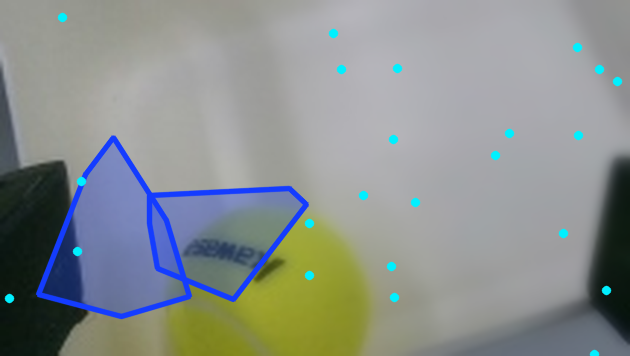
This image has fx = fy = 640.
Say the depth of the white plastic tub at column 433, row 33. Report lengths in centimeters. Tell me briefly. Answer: Somewhere near 29.3 centimetres.
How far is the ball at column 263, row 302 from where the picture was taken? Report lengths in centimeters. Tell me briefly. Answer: Close to 17.3 centimetres.
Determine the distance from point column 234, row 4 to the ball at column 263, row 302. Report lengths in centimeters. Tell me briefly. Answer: Around 15.1 centimetres.
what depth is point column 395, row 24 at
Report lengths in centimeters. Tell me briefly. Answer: 29.4 centimetres.
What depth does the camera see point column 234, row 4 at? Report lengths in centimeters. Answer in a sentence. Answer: It's 27.6 centimetres away.
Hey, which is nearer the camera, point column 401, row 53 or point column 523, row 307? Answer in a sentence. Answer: Point column 523, row 307 is nearer the lens.
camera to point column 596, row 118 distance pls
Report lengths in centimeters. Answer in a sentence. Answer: That's 28.0 centimetres.
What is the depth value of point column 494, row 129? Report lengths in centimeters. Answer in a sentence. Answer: It's roughly 27.7 centimetres from the lens.
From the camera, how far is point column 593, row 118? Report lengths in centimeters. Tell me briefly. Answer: Maybe 28.0 centimetres.
